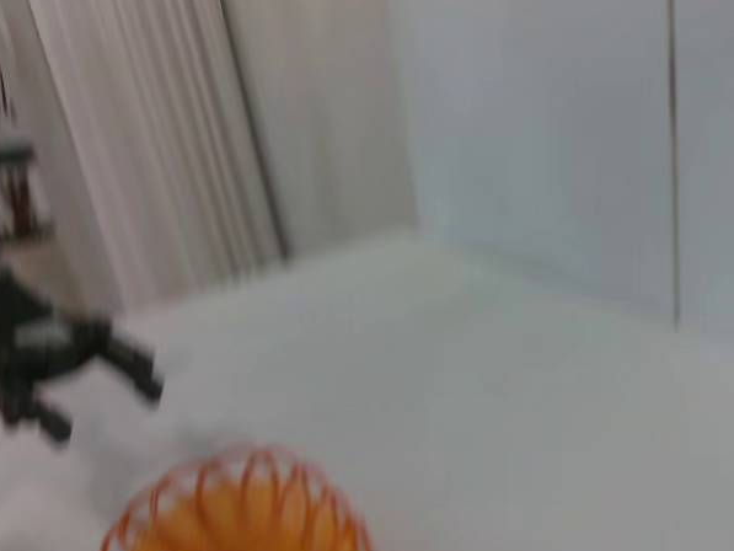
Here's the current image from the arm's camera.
Tell me how far into the scene the surface at (498, 520) sits, measured from the camera. (Unit: cm) Digits only. 41.8
Find the distance between the surface at (508, 519) and the camera. (Unit: cm) Digits only. 41.7
100 cm — is the surface at (187, 330) closer than that to the camera? (yes/no) yes
